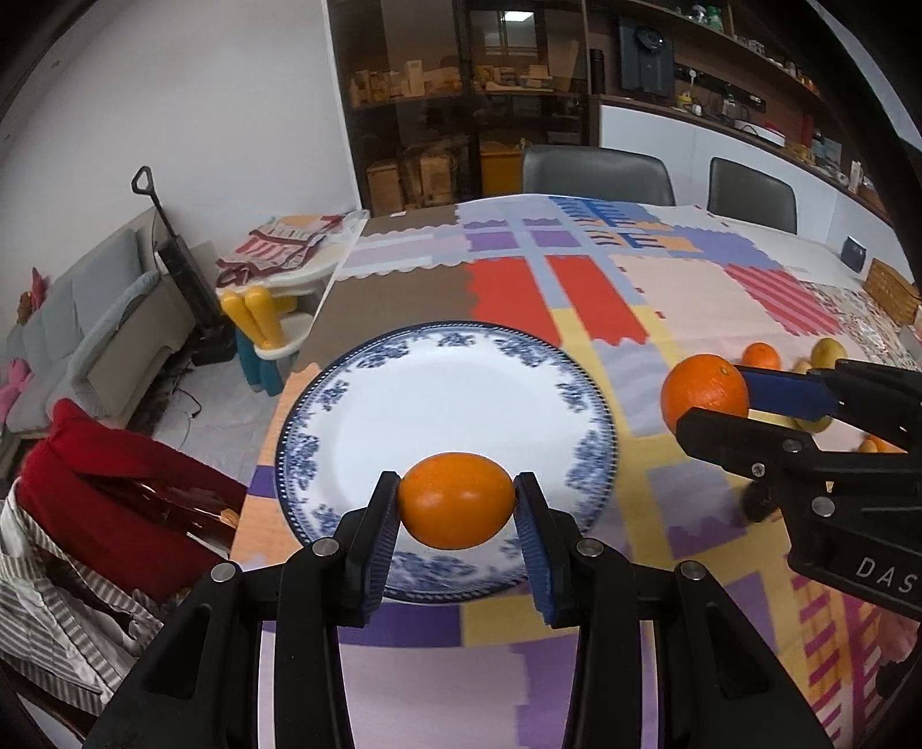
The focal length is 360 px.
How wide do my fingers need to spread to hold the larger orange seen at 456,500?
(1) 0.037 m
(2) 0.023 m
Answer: (1)
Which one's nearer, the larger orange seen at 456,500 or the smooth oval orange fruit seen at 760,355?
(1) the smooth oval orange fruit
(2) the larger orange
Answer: (2)
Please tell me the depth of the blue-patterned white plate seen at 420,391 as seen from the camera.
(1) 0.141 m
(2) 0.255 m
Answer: (2)
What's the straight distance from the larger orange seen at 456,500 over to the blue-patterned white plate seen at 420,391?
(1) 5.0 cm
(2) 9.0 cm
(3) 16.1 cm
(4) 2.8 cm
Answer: (3)
